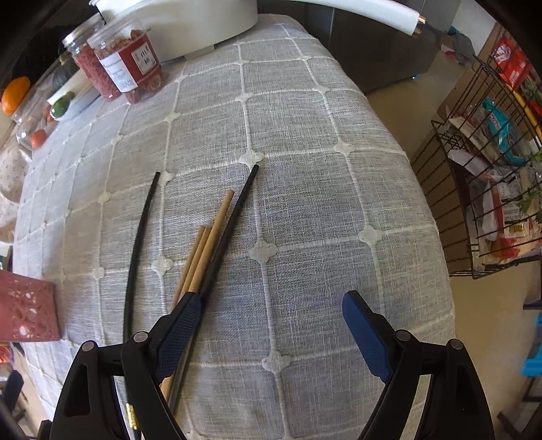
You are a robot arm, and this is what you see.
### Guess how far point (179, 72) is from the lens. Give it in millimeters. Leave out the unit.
175

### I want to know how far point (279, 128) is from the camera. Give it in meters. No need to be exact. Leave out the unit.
0.15

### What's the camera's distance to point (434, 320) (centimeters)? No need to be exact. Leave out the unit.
11

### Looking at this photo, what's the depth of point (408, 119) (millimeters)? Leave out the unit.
512

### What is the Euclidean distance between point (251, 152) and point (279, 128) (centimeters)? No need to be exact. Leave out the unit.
3

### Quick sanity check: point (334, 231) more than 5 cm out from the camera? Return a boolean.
True

